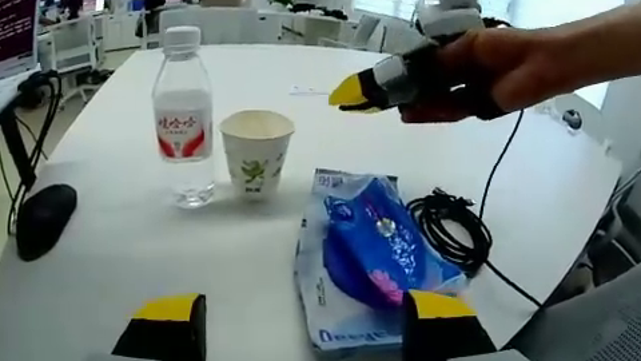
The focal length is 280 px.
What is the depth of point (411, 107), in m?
0.26
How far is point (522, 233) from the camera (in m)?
0.30
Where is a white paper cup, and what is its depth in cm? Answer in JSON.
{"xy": [250, 151], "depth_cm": 25.4}
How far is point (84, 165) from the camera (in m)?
0.30
